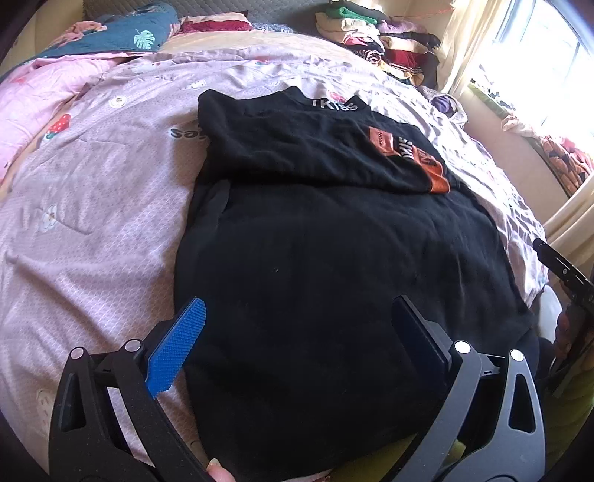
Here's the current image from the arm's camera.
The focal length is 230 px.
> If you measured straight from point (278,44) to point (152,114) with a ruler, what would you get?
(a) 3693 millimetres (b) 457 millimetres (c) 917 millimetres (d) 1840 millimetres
c
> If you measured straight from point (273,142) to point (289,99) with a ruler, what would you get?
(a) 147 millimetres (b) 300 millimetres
a
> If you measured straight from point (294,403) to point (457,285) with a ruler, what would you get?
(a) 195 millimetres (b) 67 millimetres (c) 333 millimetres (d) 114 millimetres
a
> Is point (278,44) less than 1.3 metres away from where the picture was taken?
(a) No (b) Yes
b
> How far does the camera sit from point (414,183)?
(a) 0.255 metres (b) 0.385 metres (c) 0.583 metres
a
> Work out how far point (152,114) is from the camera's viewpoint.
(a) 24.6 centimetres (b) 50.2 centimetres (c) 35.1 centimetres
a
